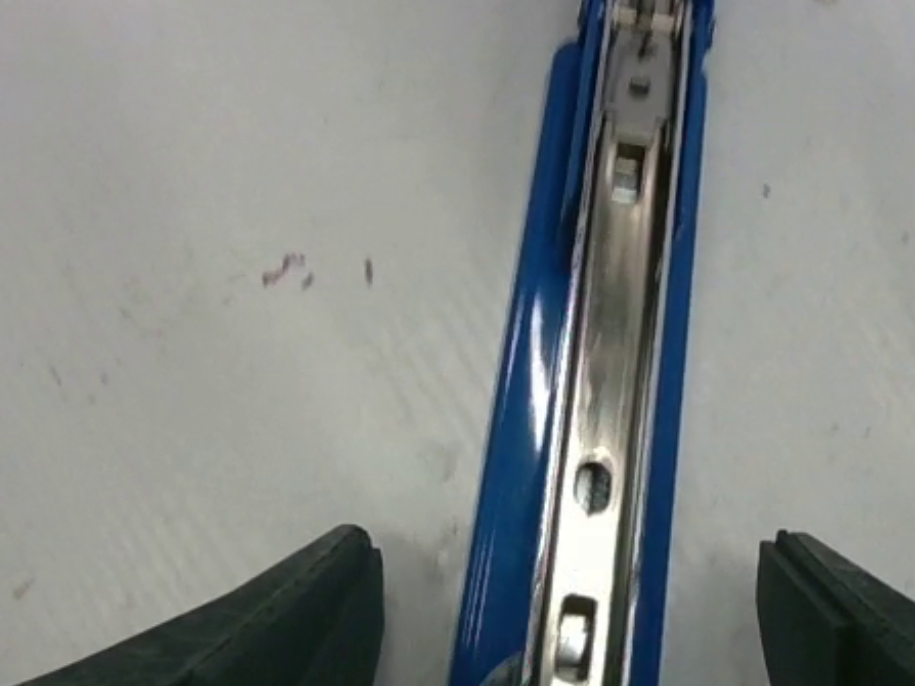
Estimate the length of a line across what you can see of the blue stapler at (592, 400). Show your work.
Actual size: about 3.5 cm
Opposite edges: (495, 391), (679, 409)
Apparent size = sqrt((679 - 495)^2 + (409 - 391)^2) = 185 px
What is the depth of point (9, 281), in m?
0.16
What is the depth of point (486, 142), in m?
0.18
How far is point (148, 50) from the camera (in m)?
0.17
